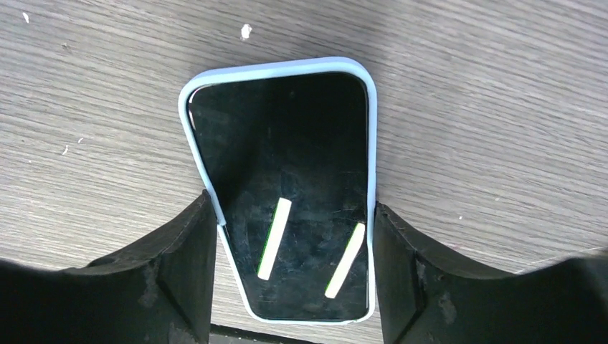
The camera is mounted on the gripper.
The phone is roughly eight centimetres across.
